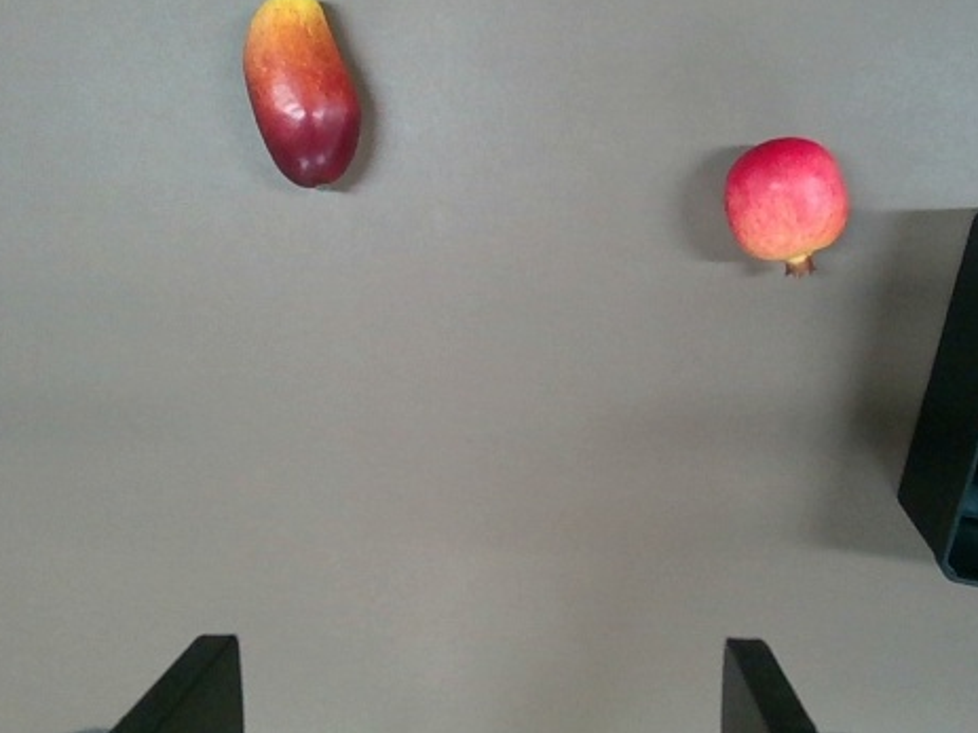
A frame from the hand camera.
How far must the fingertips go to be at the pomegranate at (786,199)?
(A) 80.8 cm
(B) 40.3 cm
(B) 40.3 cm
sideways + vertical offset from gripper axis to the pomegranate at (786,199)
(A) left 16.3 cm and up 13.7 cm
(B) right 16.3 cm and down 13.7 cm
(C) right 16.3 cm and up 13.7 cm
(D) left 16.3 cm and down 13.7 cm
(C) right 16.3 cm and up 13.7 cm
